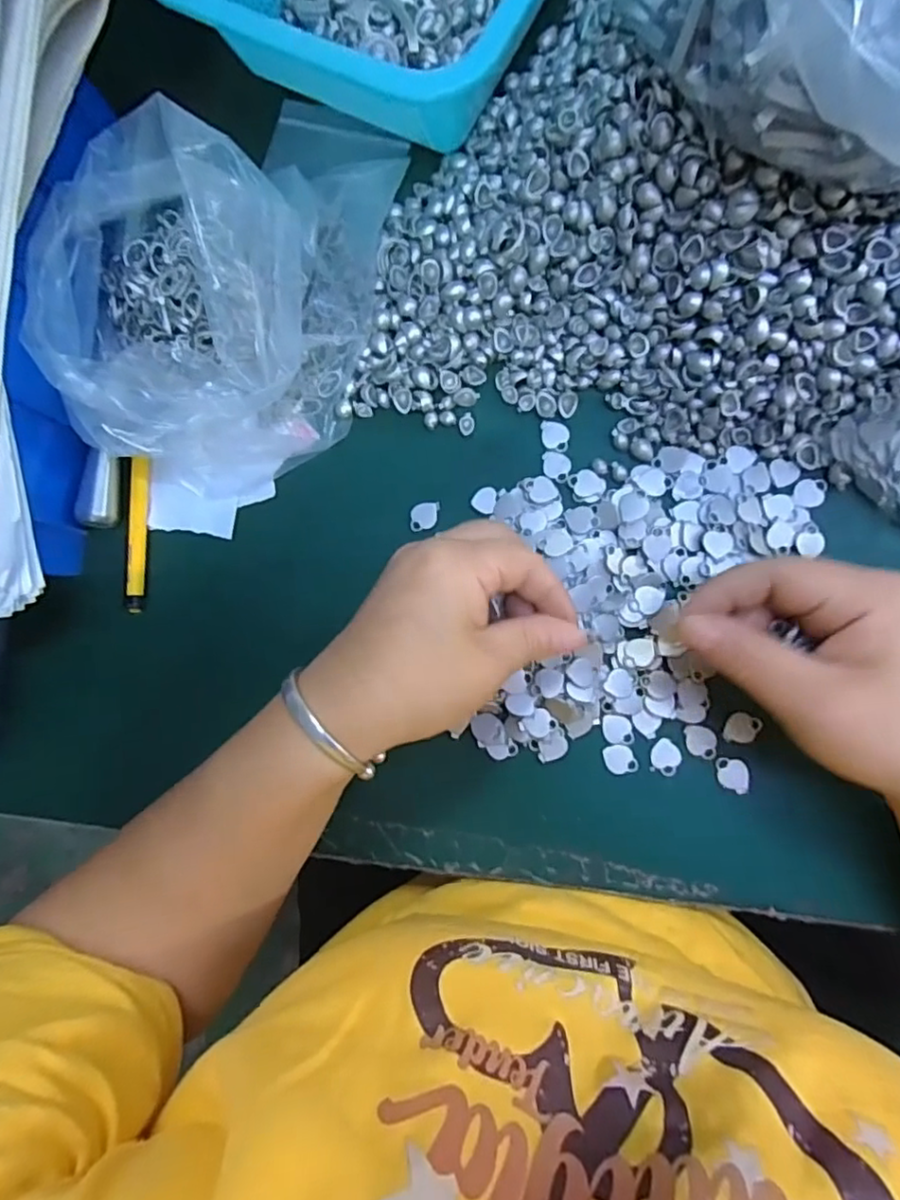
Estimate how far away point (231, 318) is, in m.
0.265
